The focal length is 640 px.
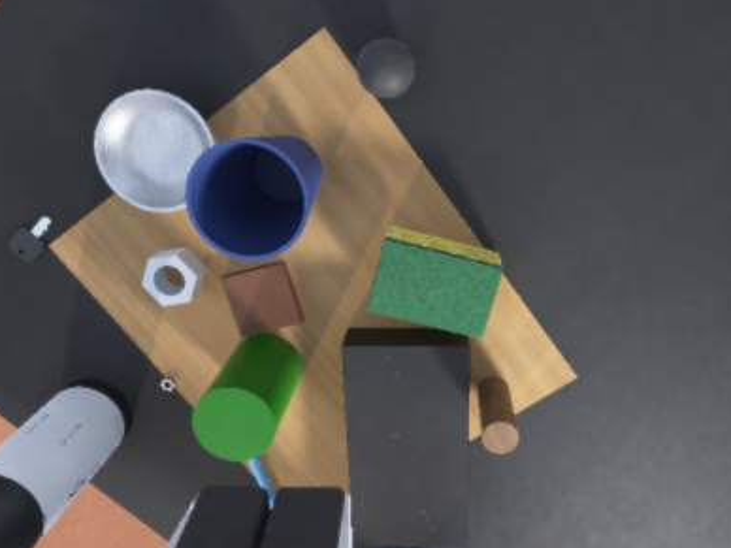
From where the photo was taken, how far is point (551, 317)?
49.6cm

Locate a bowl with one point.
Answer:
[149,147]

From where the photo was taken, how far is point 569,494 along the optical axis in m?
0.548

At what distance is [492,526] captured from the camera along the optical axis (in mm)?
567

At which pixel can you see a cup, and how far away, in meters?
(253, 194), 0.468 meters

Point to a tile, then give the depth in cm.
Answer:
(262,298), 50.8 cm

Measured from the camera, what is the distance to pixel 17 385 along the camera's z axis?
0.573 m

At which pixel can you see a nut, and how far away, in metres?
(164,285), 0.515 metres

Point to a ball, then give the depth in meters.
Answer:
(385, 68), 0.410 meters

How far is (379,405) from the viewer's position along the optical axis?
0.499m

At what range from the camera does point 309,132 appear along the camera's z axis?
469 mm

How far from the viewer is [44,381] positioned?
0.569 meters

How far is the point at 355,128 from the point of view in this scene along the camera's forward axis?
0.464m

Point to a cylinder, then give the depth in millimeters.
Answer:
(247, 398), 447 millimeters
